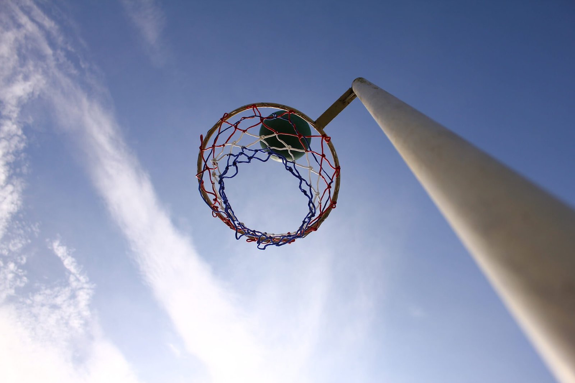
How far does the green ball lie from the point of view of this shot in centimeters? 165.9 cm.
Not the pixel distance, the real one: how far is the green ball located at column 284, row 136 from the spot at pixel column 542, row 280 in centimeters? 126.5 cm.
The spot at pixel column 552, row 272 closer than 30 cm to the lens? No.
At what distance from the camera does the spot at pixel column 542, row 280 appear in centimeters? 48.2 cm.
What's the camera's distance to the spot at pixel column 552, row 286 in centimeters? 47.6 cm.
What depth would a depth sensor at the camera report for the spot at pixel column 524, row 266 in centimeters? 49.5 cm.
